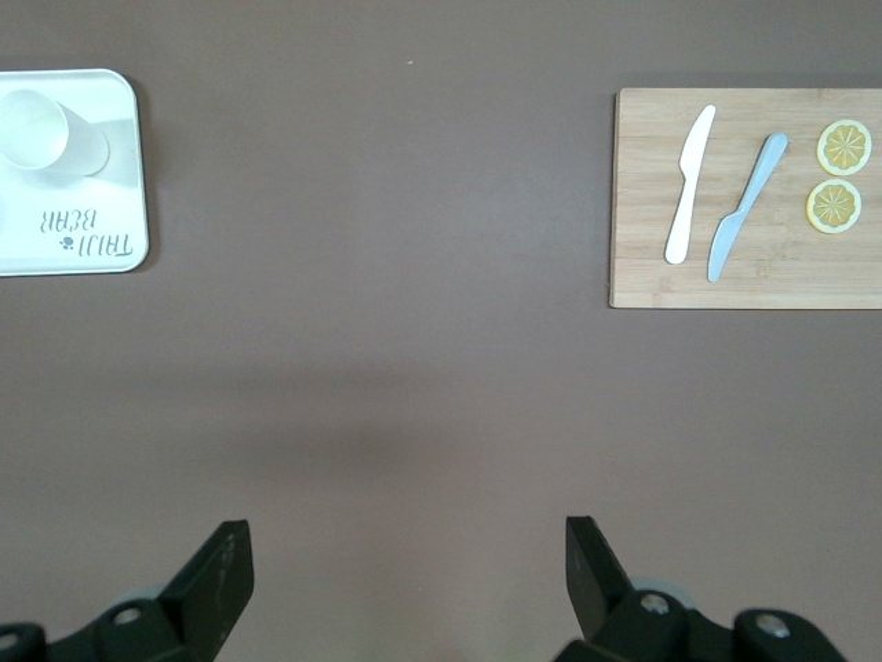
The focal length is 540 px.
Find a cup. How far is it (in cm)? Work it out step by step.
Pixel: (44, 137)
Edges: (50, 171), (56, 102)
Apparent span = sqrt((56 - 50)^2 + (171 - 102)^2) = 69 px
Physical span: about 7.5 cm
Depth = focal length * physical span / apparent span = 540 * 7.5 / 69 = 58.7 cm
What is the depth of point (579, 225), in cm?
60.4
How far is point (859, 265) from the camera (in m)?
0.589
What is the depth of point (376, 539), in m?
0.642
